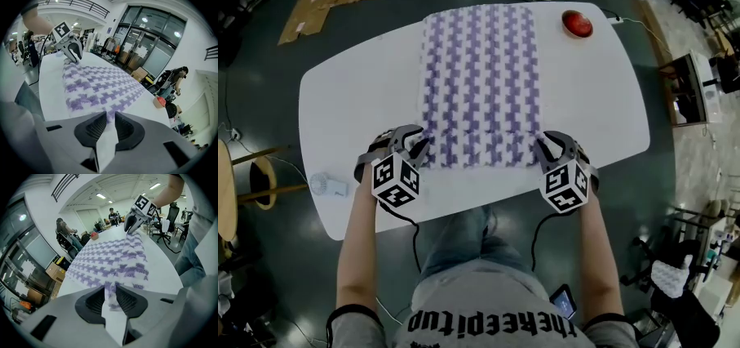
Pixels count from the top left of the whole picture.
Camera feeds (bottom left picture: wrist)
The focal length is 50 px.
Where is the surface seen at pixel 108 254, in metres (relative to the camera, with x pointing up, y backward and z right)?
(0.033, -0.275, -0.008)

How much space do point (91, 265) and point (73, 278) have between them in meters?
0.137

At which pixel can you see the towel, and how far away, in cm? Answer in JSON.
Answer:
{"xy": [112, 255], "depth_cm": 25.6}

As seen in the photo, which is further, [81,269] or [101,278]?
[81,269]

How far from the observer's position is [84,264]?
29.6 centimetres

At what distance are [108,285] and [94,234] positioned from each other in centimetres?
55.6

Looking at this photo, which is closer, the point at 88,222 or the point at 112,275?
the point at 112,275

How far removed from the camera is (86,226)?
3308mm

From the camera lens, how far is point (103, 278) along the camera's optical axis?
7.26 inches

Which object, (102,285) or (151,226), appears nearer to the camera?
(102,285)

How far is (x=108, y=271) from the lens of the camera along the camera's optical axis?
7.84 inches

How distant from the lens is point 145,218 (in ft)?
0.528

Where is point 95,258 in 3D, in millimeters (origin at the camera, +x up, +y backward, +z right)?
(7, -290, -85)

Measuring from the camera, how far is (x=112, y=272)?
18.7 centimetres

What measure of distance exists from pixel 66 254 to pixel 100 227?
3645 mm

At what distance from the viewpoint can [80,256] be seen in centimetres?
40.8

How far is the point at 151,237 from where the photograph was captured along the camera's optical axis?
60.96 inches

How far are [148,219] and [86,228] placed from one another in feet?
14.527
